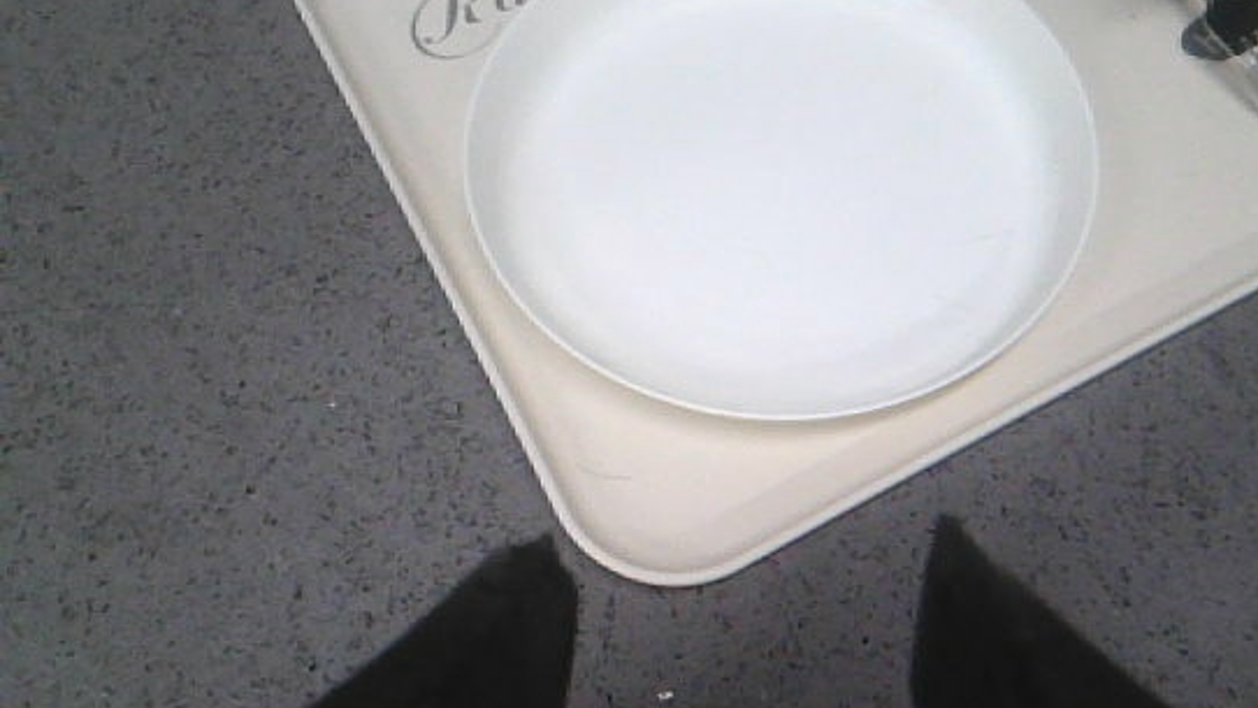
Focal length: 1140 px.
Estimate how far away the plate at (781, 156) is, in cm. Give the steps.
True size ≈ 18.4 cm
Edges: (467, 164), (1096, 164)
Size in pixels = 1096 - 467 = 629 px
Depth = focal length * true size / size in pixels = 1140 * 18.4 / 629 = 33.3 cm
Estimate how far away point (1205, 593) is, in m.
0.293
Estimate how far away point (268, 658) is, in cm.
28.5
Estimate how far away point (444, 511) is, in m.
0.303
